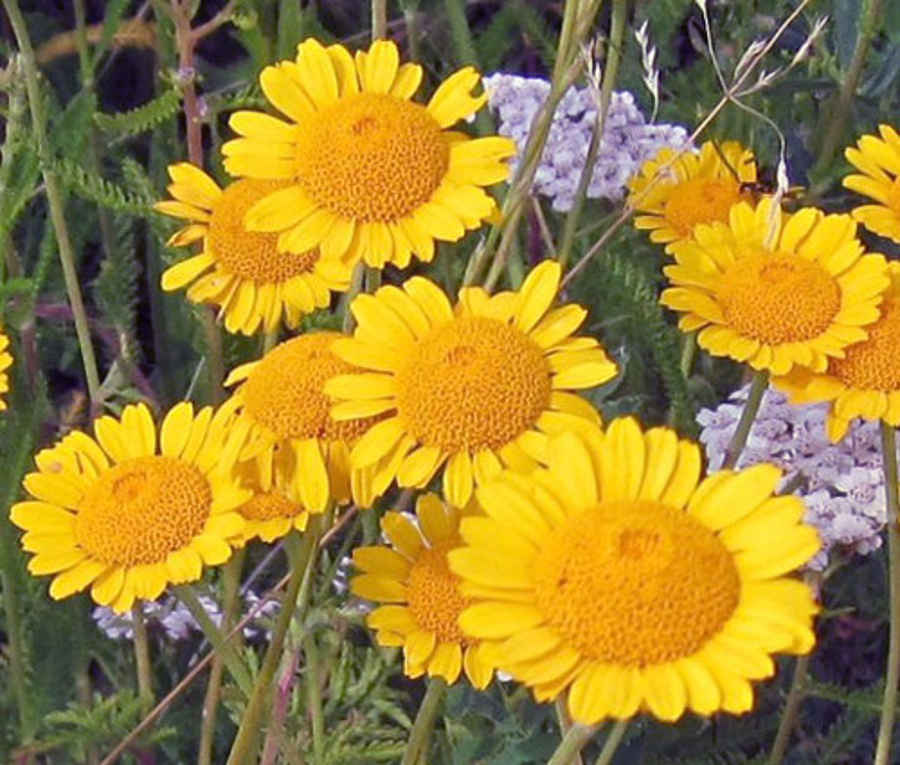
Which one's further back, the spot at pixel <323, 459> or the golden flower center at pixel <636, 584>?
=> the spot at pixel <323, 459>
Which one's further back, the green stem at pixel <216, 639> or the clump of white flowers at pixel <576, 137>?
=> the clump of white flowers
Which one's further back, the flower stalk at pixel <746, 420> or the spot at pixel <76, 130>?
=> the spot at pixel <76, 130>
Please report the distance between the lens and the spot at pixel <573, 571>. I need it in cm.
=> 29.6 cm
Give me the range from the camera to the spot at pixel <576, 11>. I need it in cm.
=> 36.2 cm
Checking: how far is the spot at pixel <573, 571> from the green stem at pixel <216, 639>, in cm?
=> 5.9 cm
